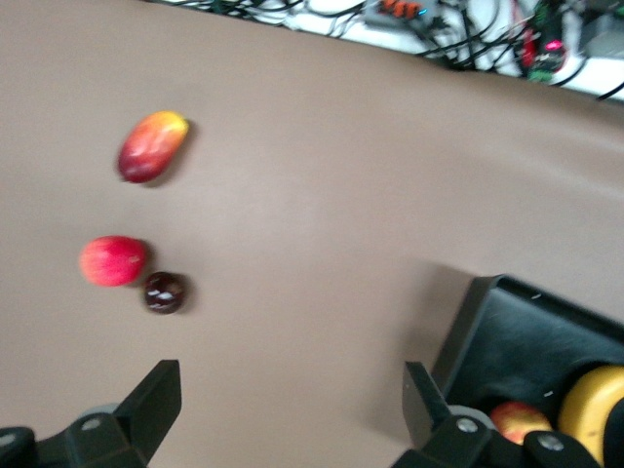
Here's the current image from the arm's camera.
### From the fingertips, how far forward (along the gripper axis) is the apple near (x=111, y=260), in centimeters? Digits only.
34.3

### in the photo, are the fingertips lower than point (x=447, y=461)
no

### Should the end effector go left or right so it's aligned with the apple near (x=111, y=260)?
left

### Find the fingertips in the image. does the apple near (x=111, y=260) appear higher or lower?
higher

